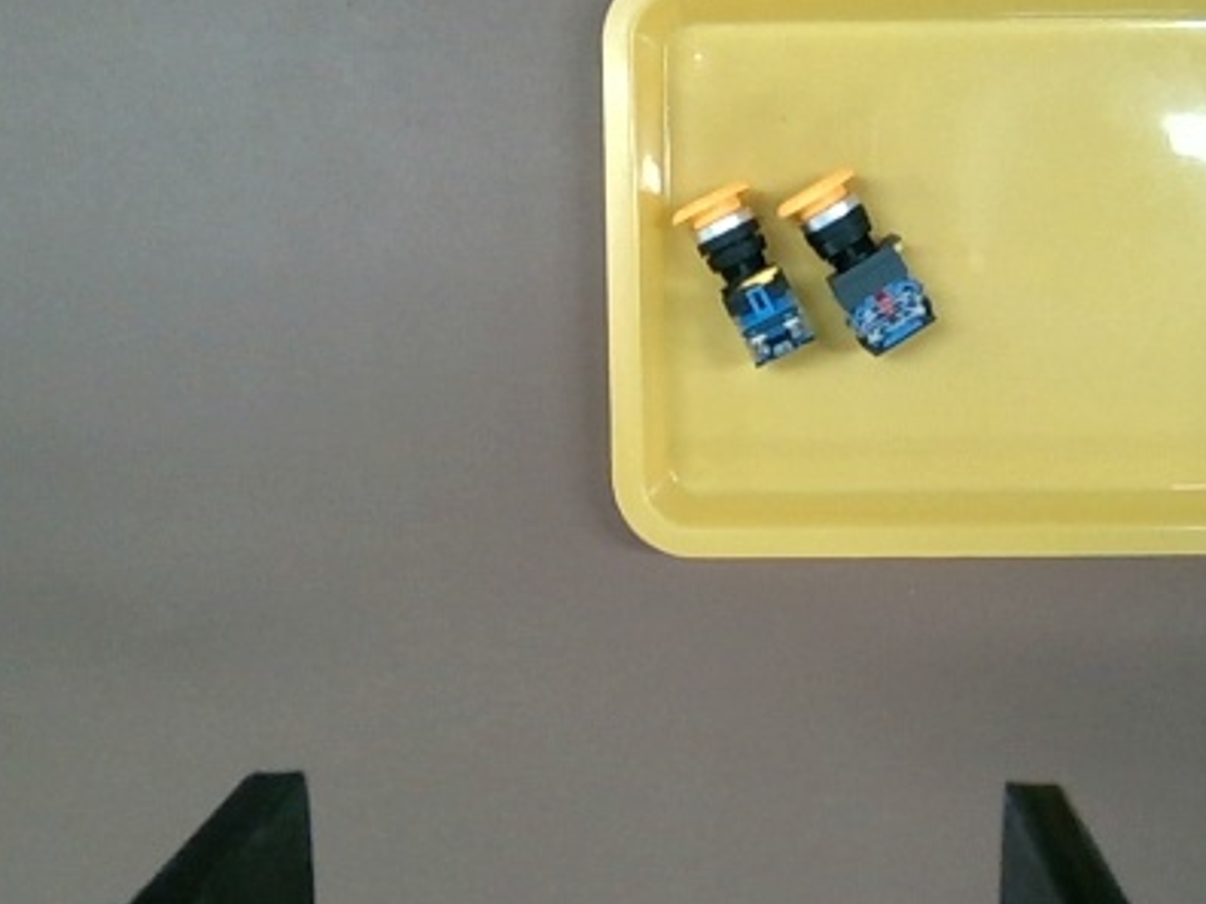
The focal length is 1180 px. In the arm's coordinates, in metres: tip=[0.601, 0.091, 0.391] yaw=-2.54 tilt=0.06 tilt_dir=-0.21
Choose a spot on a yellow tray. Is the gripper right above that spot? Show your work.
Yellow tray: at (1113, 147)
Spot straight below the gripper: (748, 444)
Error right in the image: about 0.167 m
Error up in the image: about 0.136 m
Image right, in the arm's axes = (cos(yaw), sin(yaw)) = (cos(-2.54), sin(-2.54)) = (-0.824, -0.566)
Image up, in the arm's axes = (-sin(yaw), cos(yaw)) = (0.566, -0.824)
Move = error right * image right + error up * image up = 0.167 * (-0.824, -0.566) + 0.136 * (0.566, -0.824) = (-0.061, -0.207) m
Goal = tip + move = (0.601, 0.091) + (-0.061, -0.207) = (0.540, -0.116) m
Length of the move = sqrt((-0.061)^2 + (-0.207)^2) = 0.216 m
Lined up (within 0.02 m)? 0.216 >= 0.02, so no
